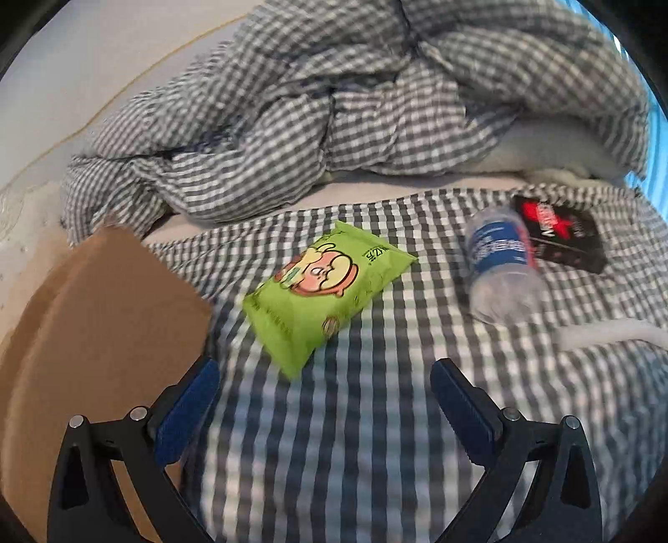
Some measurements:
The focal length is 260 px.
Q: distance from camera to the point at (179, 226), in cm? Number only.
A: 47.8
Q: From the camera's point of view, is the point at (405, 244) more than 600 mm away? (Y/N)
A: N.
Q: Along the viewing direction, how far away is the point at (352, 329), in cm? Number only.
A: 21.1
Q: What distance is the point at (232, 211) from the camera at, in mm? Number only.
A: 363
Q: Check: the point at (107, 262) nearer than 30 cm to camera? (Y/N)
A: Y.
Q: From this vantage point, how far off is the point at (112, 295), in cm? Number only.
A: 11.3
